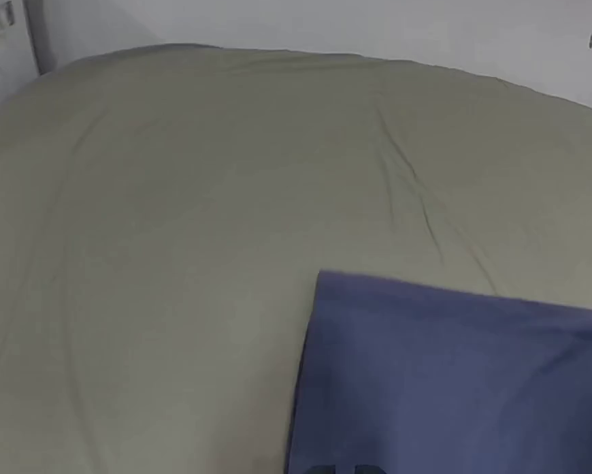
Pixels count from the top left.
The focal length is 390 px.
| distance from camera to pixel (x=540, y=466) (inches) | 7.0 |
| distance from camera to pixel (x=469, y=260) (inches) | 12.7 |
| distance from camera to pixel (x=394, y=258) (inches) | 12.7 |
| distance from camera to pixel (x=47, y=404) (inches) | 8.7 |
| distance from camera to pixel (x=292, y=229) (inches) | 13.9 |
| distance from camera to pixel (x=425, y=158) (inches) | 18.2 |
